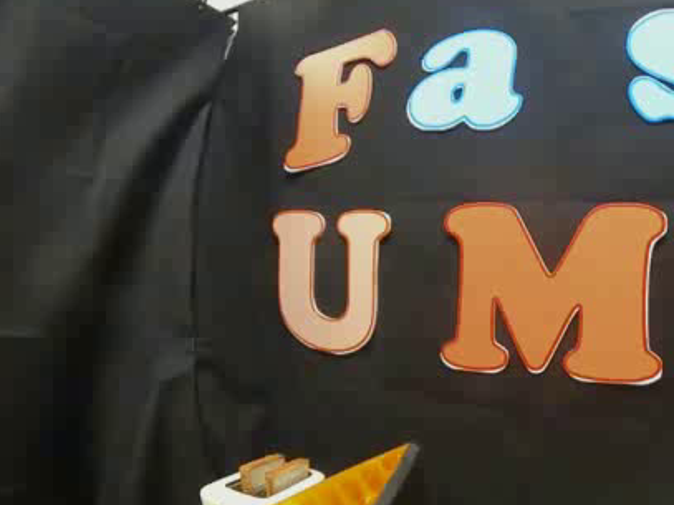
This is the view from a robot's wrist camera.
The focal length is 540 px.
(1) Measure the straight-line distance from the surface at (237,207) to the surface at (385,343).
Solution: roughly 487 millimeters
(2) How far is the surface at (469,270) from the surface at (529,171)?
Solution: roughly 197 millimeters
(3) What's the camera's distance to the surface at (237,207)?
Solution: roughly 1167 millimeters
